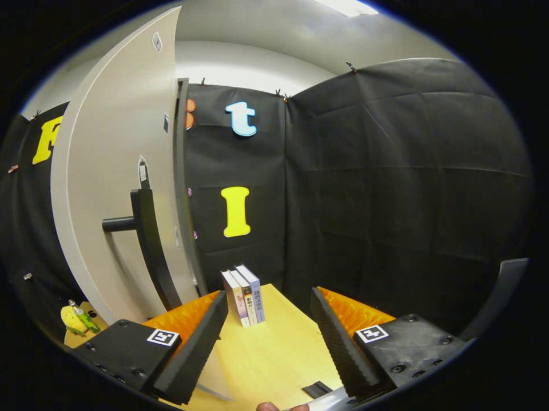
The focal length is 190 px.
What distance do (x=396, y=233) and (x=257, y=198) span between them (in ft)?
2.330

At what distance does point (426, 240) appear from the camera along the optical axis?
1.463 feet

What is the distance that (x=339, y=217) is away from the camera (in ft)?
2.588

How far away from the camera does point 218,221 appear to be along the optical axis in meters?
0.917

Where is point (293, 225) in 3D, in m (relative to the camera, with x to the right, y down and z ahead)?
(0.111, 0.133, 1.069)

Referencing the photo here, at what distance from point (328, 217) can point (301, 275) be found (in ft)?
1.586

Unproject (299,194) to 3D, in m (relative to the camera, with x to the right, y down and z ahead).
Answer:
(0.139, -0.070, 1.014)

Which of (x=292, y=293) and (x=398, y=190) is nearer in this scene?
(x=398, y=190)

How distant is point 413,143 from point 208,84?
3.421 feet

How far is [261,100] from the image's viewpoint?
3.150ft

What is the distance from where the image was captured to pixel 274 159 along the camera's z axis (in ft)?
3.389

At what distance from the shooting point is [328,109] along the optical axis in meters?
0.736

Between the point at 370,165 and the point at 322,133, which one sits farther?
the point at 322,133

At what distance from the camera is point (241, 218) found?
3.202 ft

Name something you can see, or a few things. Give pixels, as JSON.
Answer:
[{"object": "shoe cabinet door", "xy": [118, 188]}]

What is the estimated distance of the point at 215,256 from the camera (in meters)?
0.933

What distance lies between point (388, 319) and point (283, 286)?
4.141ft
